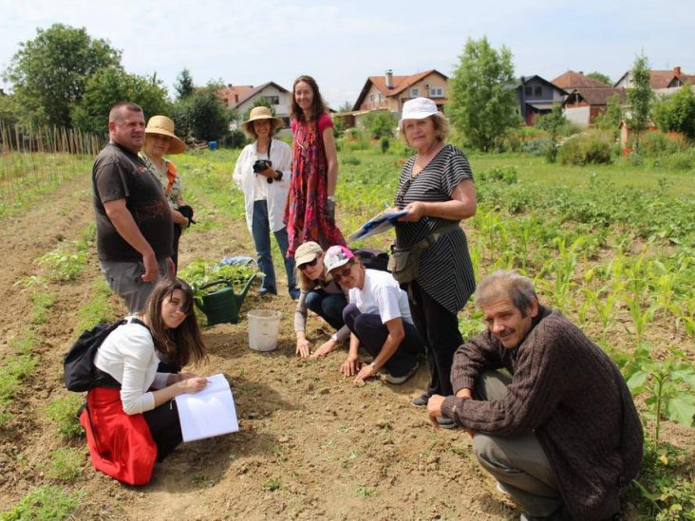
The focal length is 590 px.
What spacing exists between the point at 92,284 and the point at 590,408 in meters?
5.50

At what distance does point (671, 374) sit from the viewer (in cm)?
249

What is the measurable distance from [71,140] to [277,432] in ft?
65.5

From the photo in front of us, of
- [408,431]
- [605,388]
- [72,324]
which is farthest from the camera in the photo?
[72,324]

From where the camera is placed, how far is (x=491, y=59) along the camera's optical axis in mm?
35910

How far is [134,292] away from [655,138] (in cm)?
2443

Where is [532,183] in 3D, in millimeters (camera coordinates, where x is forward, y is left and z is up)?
(12296, -3856, 1606)

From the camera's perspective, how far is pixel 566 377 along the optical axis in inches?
82.3

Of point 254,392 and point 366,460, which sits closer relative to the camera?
point 366,460

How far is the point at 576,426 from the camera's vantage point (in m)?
2.16

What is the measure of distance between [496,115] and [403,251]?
112 ft

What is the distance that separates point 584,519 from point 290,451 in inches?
57.8

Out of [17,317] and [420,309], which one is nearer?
[420,309]

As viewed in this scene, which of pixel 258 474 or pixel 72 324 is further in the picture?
pixel 72 324

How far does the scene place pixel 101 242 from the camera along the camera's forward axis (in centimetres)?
356

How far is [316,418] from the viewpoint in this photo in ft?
11.0

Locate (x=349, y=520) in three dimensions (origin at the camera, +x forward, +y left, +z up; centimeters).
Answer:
(251, -1, -111)

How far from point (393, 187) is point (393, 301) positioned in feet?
25.5

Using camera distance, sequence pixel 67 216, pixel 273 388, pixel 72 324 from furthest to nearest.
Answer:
pixel 67 216 → pixel 72 324 → pixel 273 388

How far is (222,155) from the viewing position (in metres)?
31.2

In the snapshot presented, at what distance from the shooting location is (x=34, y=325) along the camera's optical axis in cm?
496

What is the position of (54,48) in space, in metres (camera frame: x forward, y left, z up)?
(47.97, 23.65, 17.10)

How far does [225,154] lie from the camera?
32.1 m
